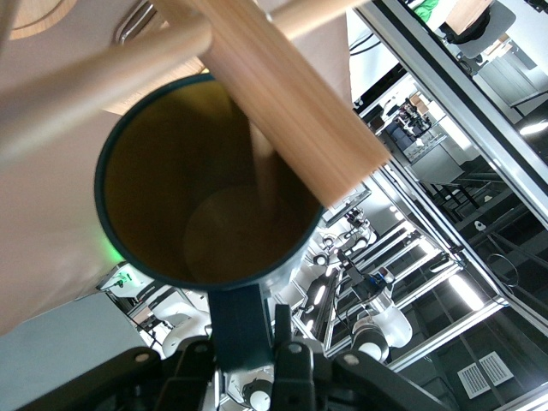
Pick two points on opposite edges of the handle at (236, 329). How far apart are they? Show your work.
Real size ≈ 1.9 cm
Endpoints: (213, 333), (269, 324)
Apparent size = √((269 - 213)² + (333 - 324)²) = 57 px
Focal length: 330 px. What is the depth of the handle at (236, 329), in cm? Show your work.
Distance from the camera = focal length · real size / apparent size = 330 · 1.9 / 57 = 11.0 cm
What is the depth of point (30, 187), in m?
0.48
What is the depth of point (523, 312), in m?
1.32
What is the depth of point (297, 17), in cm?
11.1
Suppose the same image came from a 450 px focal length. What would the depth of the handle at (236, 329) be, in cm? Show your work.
Distance from the camera = focal length · real size / apparent size = 450 · 1.9 / 57 = 15.0 cm
